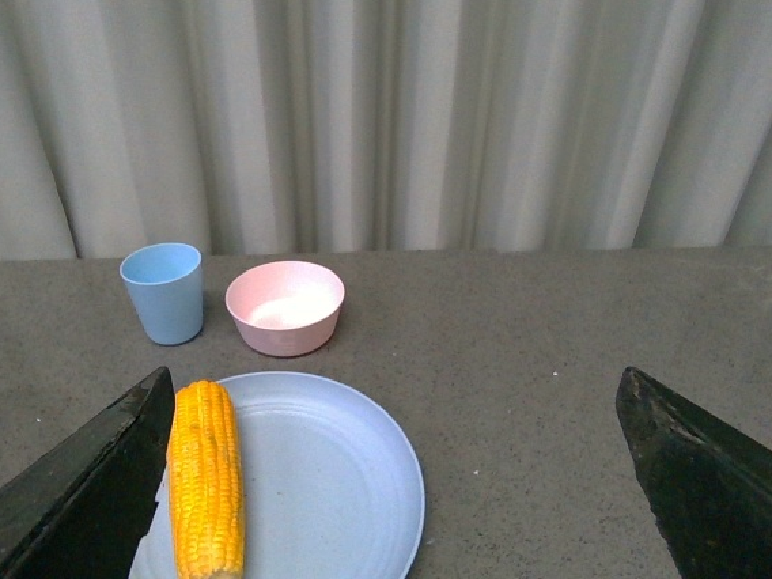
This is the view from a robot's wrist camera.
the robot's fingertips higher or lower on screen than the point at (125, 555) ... higher
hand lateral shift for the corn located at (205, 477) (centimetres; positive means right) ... -9.6
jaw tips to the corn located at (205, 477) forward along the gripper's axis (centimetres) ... 15.6
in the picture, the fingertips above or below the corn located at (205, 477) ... above
